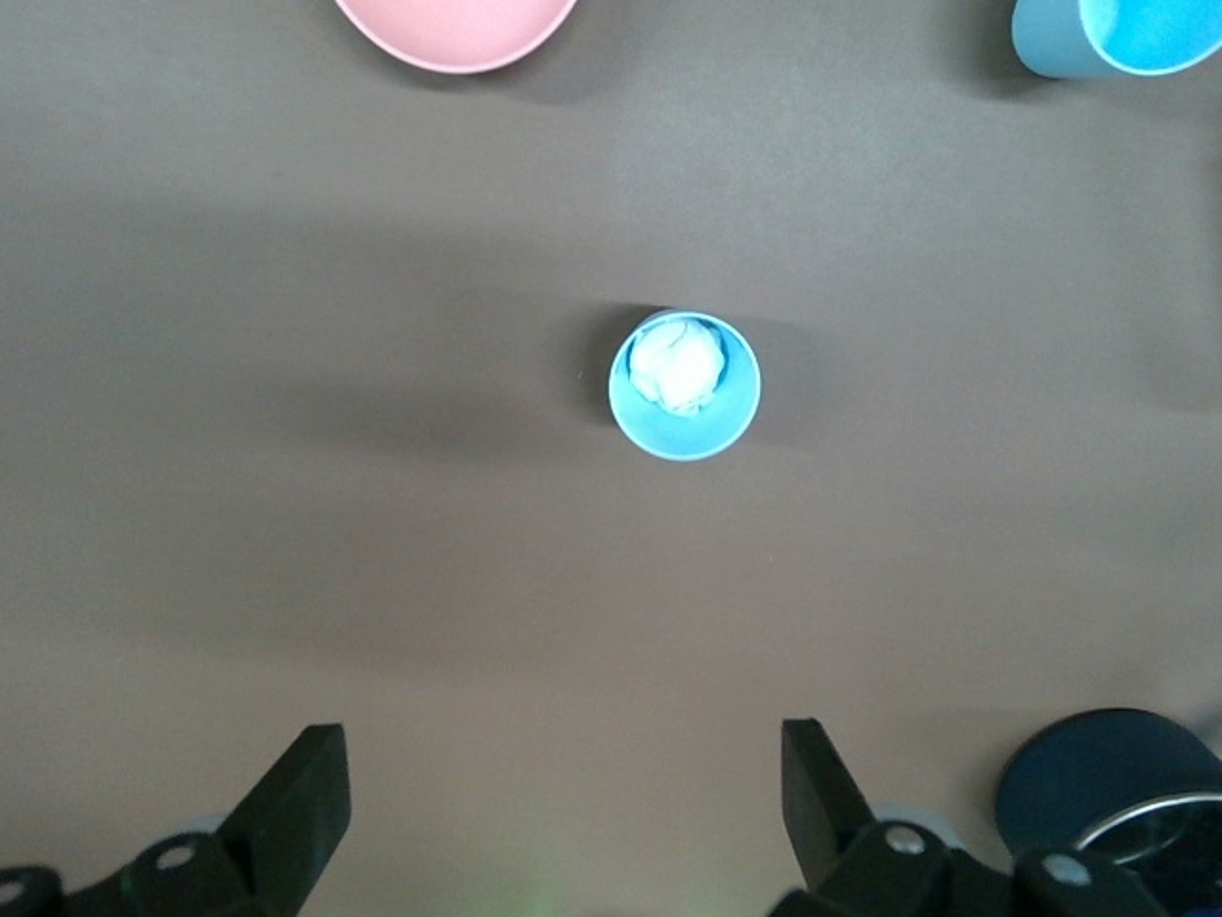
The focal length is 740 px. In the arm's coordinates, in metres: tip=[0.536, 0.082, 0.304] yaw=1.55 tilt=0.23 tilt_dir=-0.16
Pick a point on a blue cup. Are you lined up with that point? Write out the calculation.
Blue cup: pixel (673, 438)
Spot straight below the gripper: (608, 391)
Offset right in the image ≈ 0.037 m
Offset up in the image ≈ -0.018 m
Image right, in the arm's axes = (cos(yaw), sin(yaw)) = (cos(1.55), sin(1.55)) = (0.021, 1.000)
Image up, in the arm's axes = (-sin(yaw), cos(yaw)) = (-1.000, 0.021)
Move = offset right × image right + offset up × image up = 0.037 × (0.021, 1.000) + (-0.018) × (-1.000, 0.021) = (0.019, 0.037) m
New position = tip + move = (0.536, 0.082) + (0.019, 0.037) = (0.555, 0.119) m
Distance to move = √(0.019² + 0.037²) = 0.042 m
Lined up (within 0.02 m)? 0.042 ≥ 0.02, so no
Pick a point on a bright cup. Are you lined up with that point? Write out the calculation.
Bright cup: pixel (1062, 37)
Spot straight below the gripper: (608, 391)
Offset right in the image ≈ 0.213 m
Offset up in the image ≈ 0.181 m
Image right, in the arm's axes = (cos(yaw), sin(yaw)) = (cos(1.55), sin(1.55)) = (0.021, 1.000)
Image up, in the arm's axes = (-sin(yaw), cos(yaw)) = (-1.000, 0.021)
Move = offset right × image right + offset up × image up = 0.213 × (0.021, 1.000) + 0.181 × (-1.000, 0.021) = (-0.177, 0.217) m
New position = tip + move = (0.536, 0.082) + (-0.177, 0.217) = (0.359, 0.299) m
Distance to move = √((-0.177)² + 0.217²) = 0.280 m
Lined up (within 0.02 m)? 0.280 ≥ 0.02, so no
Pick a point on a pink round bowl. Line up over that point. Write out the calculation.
Pink round bowl: pixel (447, 37)
Spot straight below the gripper: (608, 391)
Offset right in the image ≈ -0.079 m
Offset up in the image ≈ 0.189 m
Image right, in the arm's axes = (cos(yaw), sin(yaw)) = (cos(1.55), sin(1.55)) = (0.021, 1.000)
Image up, in the arm's axes = (-sin(yaw), cos(yaw)) = (-1.000, 0.021)
Move = offset right × image right + offset up × image up = -0.079 × (0.021, 1.000) + 0.189 × (-1.000, 0.021) = (-0.191, -0.075) m
New position = tip + move = (0.536, 0.082) + (-0.191, -0.075) = (0.345, 0.007) m
Distance to move = √((-0.191)² + (-0.075)²) = 0.205 m
Lined up to begin with (within 0.02 m)? 0.205 ≥ 0.02, so no
